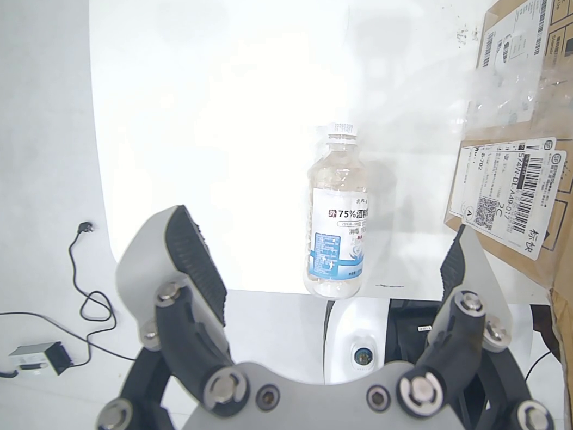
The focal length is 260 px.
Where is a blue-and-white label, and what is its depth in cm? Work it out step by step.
Location: (338, 217)
Edge pixels: (335, 279), (341, 191)
Size in pixels = sqrt((341 - 335)^2 + (279 - 191)^2) = 88 px
True size: about 8.7 cm
Depth = focal length * true size / size in pixels = 260 * 8.7 / 88 = 25.7 cm
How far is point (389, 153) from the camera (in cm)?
29.6
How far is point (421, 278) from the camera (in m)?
0.33
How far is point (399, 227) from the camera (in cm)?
31.6
